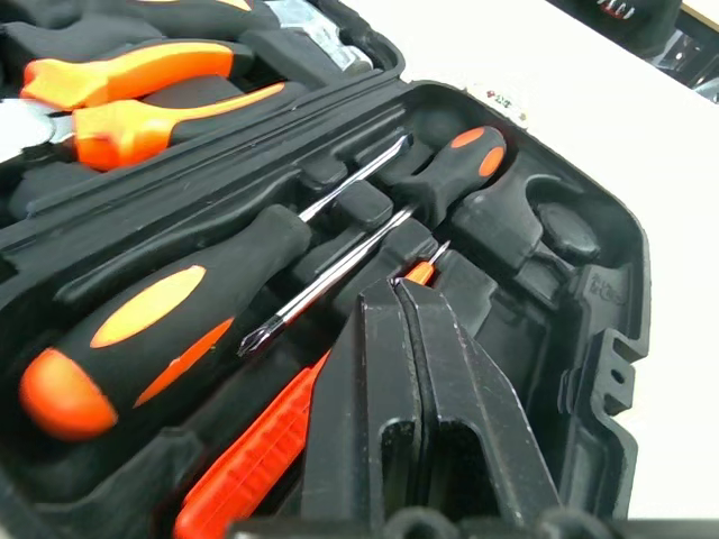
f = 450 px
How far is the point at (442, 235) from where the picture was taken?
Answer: 184 millimetres
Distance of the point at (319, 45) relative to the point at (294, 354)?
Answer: 166 millimetres
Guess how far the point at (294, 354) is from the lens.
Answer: 128 millimetres
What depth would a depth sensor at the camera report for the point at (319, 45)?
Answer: 221 millimetres
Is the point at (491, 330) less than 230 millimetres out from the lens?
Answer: yep
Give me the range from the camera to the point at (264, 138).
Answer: 151 millimetres
